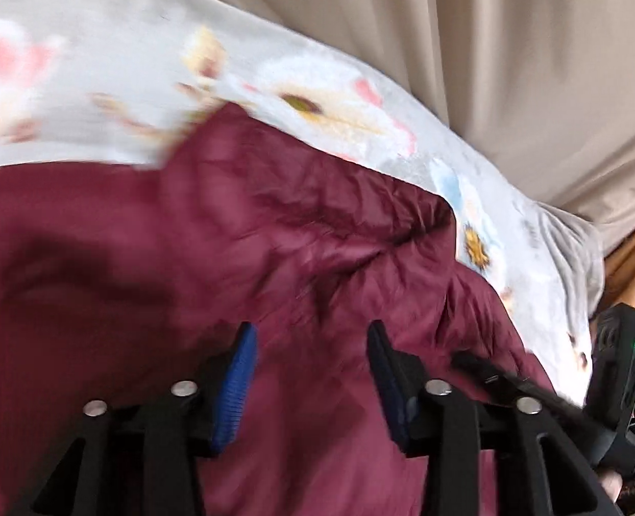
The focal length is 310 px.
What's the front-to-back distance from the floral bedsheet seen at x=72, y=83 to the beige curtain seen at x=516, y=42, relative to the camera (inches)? 3.3
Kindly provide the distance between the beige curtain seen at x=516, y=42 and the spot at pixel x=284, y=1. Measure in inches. 10.0
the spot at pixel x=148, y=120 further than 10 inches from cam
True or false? False.
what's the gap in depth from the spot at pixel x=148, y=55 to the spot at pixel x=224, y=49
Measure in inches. 1.8
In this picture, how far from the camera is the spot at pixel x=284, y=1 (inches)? 8.9
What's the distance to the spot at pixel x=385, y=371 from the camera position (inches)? 3.6
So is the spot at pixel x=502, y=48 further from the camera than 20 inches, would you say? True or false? False.
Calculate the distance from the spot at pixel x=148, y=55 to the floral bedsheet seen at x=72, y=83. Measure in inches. 2.9
